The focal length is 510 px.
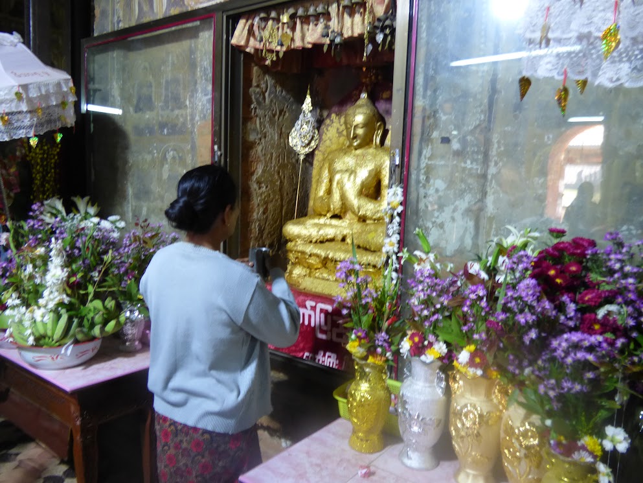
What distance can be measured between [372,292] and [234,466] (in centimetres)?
69

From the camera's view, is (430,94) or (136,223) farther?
(136,223)

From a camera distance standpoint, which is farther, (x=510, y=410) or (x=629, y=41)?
(x=629, y=41)

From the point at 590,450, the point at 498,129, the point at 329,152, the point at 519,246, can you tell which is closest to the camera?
the point at 590,450

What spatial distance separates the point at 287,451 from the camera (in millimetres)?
1610

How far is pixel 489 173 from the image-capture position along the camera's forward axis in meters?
2.09

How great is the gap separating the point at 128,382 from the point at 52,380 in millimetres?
282

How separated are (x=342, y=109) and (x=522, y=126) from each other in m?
2.09

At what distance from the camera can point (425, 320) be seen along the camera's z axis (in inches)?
60.2

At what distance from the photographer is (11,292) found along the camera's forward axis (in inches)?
89.9

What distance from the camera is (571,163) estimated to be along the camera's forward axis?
75.0 inches

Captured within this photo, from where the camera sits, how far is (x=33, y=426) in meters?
2.47

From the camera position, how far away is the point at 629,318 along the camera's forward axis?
117cm

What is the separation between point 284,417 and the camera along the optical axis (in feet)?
9.57

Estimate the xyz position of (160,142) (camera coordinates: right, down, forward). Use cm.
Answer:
(-115, -71, 366)

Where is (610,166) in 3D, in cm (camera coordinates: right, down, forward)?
(103, -27, 183)

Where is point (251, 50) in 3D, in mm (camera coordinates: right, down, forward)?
(-426, -1165, 3119)

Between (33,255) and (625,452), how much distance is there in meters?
2.25

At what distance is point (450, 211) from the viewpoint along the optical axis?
2195mm

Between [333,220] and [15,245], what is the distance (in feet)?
6.24

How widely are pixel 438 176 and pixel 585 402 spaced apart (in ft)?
3.96

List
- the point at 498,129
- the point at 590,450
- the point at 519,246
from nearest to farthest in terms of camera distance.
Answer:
the point at 590,450 → the point at 519,246 → the point at 498,129

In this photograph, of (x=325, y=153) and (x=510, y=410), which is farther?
(x=325, y=153)
